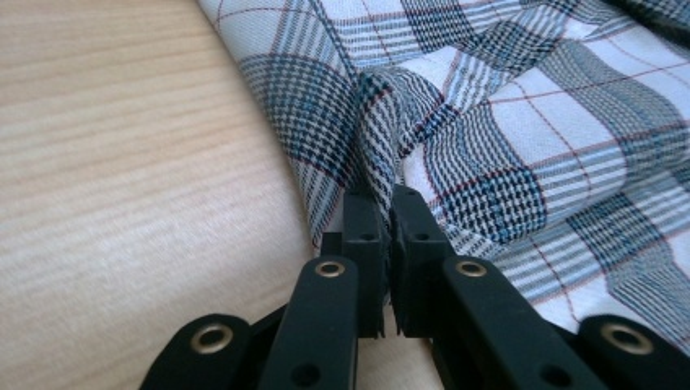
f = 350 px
Along the viewing direction, how far away is the surface at [241, 242]?
1: 21.4 centimeters
2: 10.7 centimeters
2
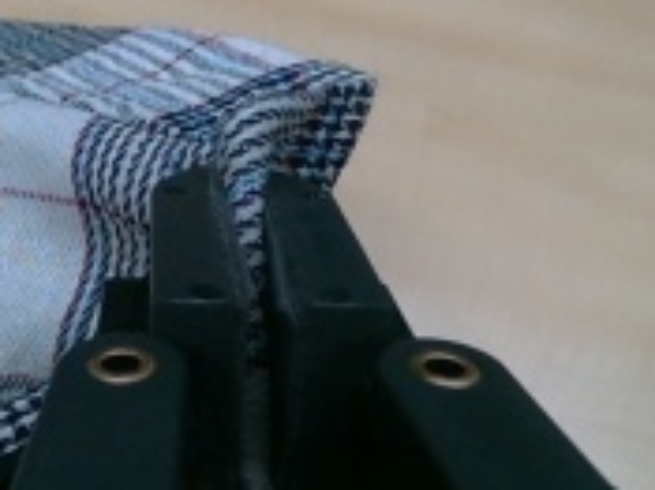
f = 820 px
Along the viewing direction, how far away is the surface at [552, 286]?
1: 22.8 centimeters
2: 15.8 centimeters
1
